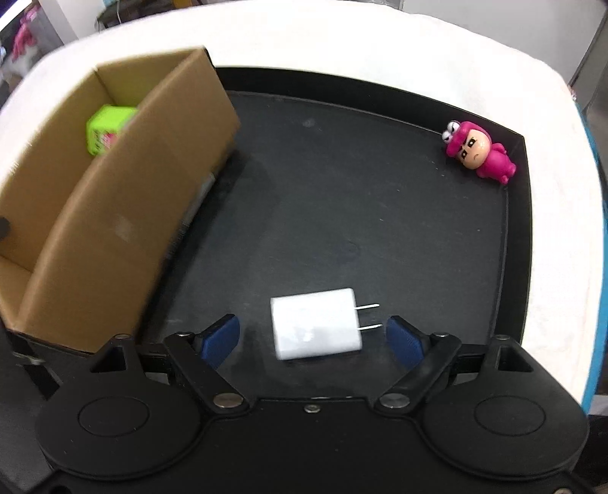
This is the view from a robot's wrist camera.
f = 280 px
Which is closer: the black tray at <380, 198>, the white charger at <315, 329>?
the white charger
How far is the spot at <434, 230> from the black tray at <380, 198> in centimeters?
~4 cm
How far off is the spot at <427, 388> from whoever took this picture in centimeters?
~6 cm
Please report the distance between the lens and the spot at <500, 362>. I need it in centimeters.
~8 cm
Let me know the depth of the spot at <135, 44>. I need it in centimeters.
~35 cm
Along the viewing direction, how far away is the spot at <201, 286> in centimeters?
~18 cm
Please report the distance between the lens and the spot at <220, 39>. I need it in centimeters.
~31 cm
